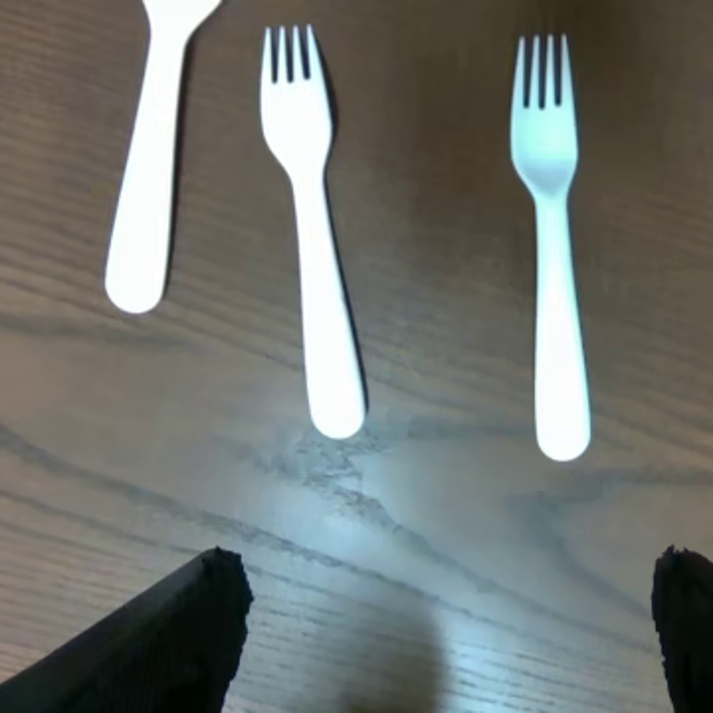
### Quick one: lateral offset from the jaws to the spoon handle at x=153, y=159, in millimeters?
left by 111 millimeters

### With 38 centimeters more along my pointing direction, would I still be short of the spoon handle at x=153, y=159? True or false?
false

